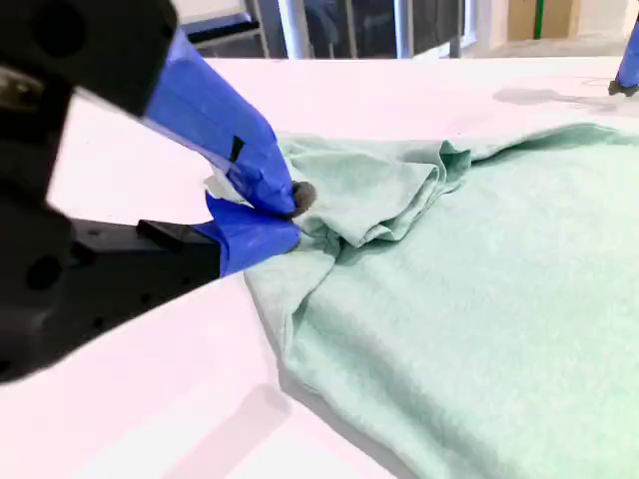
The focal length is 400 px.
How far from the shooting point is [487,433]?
0.097 m

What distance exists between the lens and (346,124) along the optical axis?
0.350 meters

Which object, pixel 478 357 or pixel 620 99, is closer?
pixel 478 357

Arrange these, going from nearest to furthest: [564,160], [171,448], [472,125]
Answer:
1. [171,448]
2. [564,160]
3. [472,125]

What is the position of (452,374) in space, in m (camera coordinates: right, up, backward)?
(0.037, -0.037, -0.112)

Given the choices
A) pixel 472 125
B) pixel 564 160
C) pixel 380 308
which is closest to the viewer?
pixel 380 308

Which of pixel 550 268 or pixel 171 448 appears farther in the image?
pixel 550 268

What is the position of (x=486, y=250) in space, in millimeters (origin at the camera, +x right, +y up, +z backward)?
(67, -2, -160)

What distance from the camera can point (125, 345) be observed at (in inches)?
5.91

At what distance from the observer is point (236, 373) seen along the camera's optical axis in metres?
0.132

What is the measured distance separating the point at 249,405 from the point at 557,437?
0.084 m

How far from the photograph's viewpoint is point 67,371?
14.3 cm

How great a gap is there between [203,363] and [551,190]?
180mm

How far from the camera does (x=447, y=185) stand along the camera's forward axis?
8.27 inches

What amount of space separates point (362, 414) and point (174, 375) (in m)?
0.067

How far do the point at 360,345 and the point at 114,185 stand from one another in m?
0.254

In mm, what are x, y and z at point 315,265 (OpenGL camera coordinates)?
(-3, -9, -161)

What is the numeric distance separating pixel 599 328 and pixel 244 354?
116 mm

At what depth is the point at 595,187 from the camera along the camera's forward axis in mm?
192

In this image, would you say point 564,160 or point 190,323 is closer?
point 190,323

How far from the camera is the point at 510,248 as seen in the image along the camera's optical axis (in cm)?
15.9

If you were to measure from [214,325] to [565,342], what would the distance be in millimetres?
121

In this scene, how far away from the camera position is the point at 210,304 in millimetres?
164
